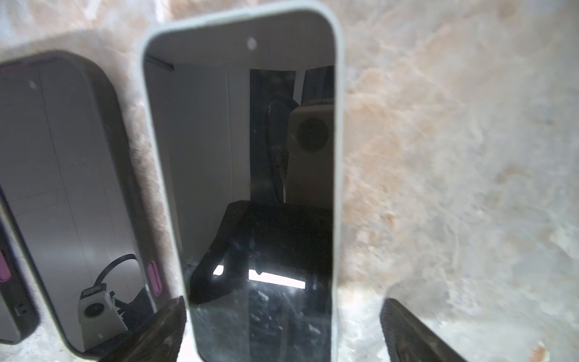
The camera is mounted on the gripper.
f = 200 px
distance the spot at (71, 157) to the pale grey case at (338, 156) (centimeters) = 11
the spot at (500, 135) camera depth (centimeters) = 7
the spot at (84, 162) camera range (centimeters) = 9
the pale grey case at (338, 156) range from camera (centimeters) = 8
